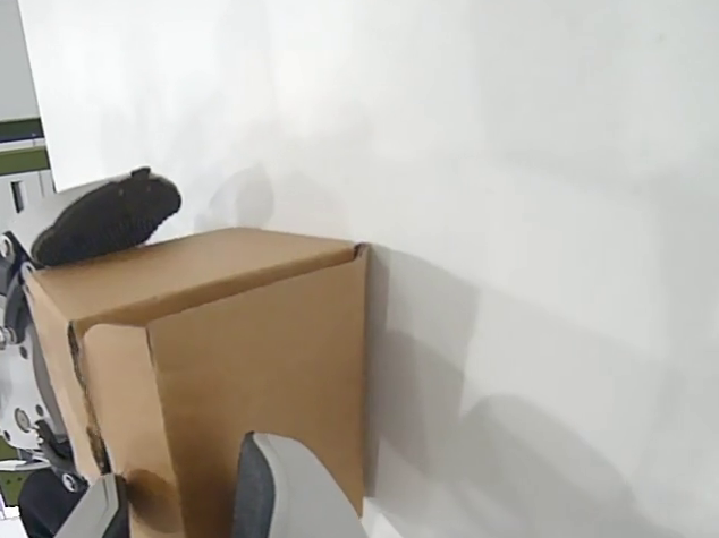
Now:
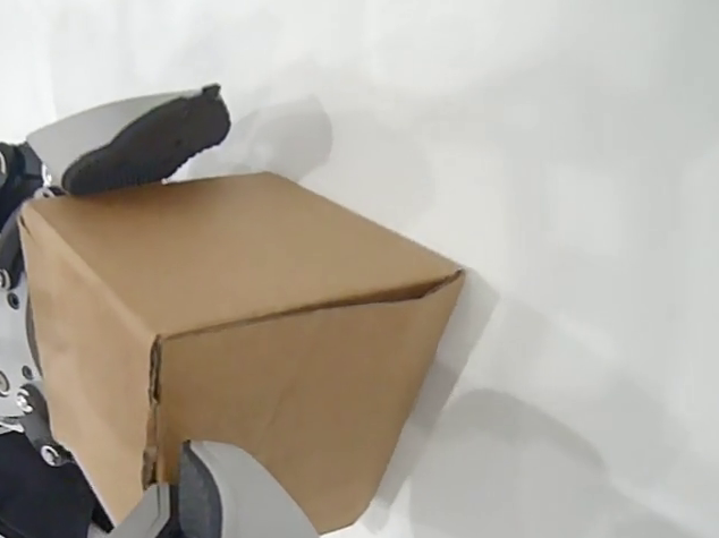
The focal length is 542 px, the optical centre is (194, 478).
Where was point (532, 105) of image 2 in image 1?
[388, 139]
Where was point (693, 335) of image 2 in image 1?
[528, 313]
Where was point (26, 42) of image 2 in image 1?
[86, 143]
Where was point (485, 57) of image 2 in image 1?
[353, 106]
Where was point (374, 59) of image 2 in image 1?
[289, 122]
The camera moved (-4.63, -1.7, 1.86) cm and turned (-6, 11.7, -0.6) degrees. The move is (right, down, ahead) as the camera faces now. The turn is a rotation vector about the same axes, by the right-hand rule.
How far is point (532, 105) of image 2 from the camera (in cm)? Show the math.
Same point in image 1: (388, 139)
Lens distortion: too large to triangulate
Depth ≈ 10.1 cm
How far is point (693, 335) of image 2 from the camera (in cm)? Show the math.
Same point in image 1: (528, 313)
Lens distortion: too large to triangulate
Depth ≈ 9.0 cm
